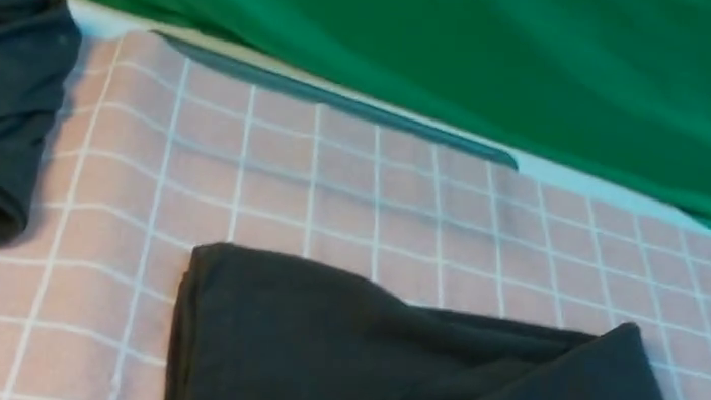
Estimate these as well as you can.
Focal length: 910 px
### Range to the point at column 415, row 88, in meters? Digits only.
0.698

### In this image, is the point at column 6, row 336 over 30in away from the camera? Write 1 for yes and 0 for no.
0

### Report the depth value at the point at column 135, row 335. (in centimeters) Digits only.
49.9

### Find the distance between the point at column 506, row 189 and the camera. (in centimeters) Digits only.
69.4

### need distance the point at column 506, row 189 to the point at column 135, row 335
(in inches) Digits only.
12.3

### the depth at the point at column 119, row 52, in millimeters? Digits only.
611

